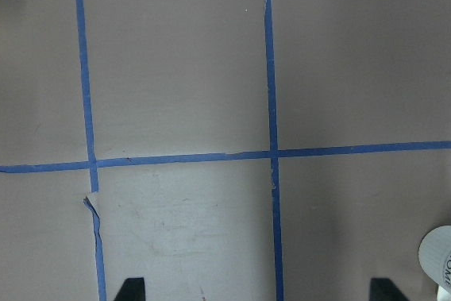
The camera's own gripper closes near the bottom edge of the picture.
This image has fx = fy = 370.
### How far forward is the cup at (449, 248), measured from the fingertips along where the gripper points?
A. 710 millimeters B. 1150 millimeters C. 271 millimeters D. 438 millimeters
C

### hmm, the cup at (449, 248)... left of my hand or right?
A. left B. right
B

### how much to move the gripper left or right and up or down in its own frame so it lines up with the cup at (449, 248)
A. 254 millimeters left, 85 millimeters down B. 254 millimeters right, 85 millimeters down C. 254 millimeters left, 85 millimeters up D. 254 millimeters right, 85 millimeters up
B

